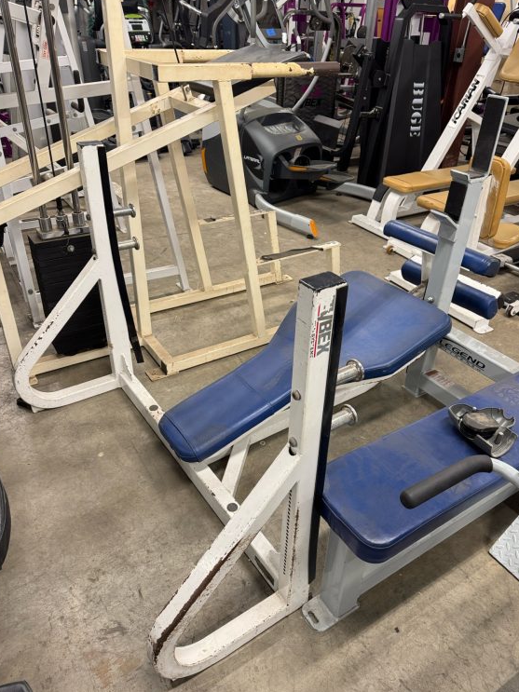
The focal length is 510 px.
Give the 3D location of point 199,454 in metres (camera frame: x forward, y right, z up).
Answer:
(1.52, -0.18, -0.32)

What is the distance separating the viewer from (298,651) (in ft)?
4.47

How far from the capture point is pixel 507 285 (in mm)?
3288

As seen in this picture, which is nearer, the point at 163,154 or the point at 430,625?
the point at 430,625

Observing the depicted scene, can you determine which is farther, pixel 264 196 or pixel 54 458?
pixel 264 196

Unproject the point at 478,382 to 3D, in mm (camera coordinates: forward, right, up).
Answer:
(2402, 1032, -171)

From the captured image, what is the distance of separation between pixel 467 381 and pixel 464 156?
4.61 meters

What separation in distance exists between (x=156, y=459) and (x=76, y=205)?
3.78ft

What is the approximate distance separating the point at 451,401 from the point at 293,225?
5.12ft

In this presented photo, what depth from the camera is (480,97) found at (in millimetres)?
3809

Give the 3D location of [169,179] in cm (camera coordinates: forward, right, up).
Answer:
(491, -86, 159)

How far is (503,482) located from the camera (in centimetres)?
138

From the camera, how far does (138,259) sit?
2301mm

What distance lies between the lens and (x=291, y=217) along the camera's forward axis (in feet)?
10.5

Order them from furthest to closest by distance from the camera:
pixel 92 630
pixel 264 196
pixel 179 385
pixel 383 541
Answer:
pixel 264 196, pixel 179 385, pixel 92 630, pixel 383 541

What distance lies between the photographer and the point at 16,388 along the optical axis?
6.86 feet

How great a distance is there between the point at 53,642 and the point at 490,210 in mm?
3013

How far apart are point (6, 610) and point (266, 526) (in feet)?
2.59

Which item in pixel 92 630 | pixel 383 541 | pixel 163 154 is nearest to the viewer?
pixel 383 541

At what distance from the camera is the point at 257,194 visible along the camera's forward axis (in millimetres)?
4054

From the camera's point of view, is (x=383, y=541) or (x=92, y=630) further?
(x=92, y=630)

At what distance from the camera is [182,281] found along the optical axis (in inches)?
119

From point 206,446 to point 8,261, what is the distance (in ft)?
8.37
